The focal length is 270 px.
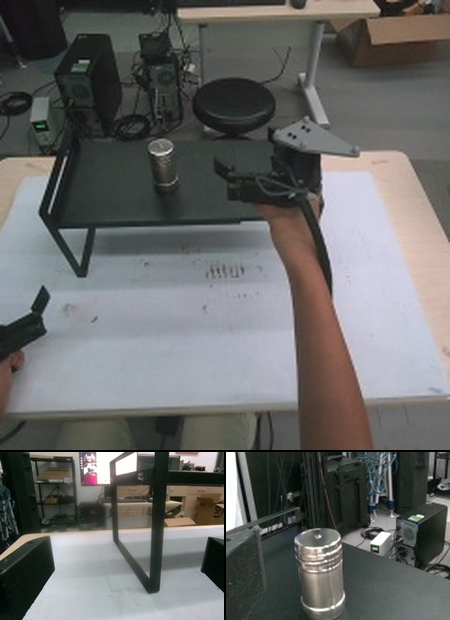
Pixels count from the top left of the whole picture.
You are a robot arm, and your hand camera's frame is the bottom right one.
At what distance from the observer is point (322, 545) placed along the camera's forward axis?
0.22m

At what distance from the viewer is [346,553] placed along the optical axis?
1.205ft

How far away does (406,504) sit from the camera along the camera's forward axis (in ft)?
7.98

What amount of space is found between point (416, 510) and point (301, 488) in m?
0.97

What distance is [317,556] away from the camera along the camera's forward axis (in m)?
0.23

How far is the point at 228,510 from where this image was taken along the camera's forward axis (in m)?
1.83

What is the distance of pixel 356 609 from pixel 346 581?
4.9cm

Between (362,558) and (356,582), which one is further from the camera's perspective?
(362,558)

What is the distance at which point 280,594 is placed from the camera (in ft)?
0.97

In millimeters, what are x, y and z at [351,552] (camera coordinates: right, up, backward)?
(20, -22, -369)

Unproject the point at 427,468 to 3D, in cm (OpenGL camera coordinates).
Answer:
(83.7, 62.9, -238.1)

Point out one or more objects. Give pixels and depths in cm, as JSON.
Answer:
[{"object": "can", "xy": [319, 574], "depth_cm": 23.2}]

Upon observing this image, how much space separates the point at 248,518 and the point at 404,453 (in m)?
1.40

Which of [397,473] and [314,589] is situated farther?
[397,473]

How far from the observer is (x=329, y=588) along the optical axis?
240 mm

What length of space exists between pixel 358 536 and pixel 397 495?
1.945 feet

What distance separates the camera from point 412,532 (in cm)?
159.8

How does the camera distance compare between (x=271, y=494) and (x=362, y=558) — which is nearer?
(x=362, y=558)
